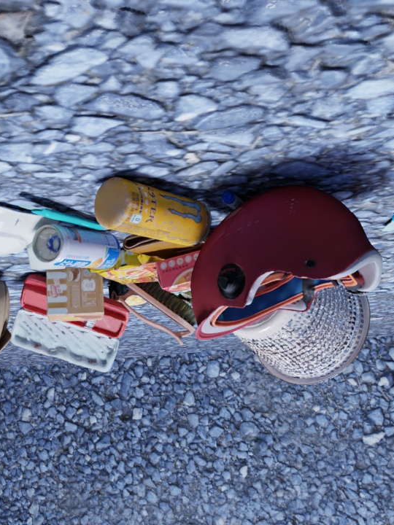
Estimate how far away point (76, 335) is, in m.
1.21
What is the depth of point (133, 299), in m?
1.27
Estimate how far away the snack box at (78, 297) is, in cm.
114.5
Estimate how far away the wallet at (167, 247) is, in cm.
98.1
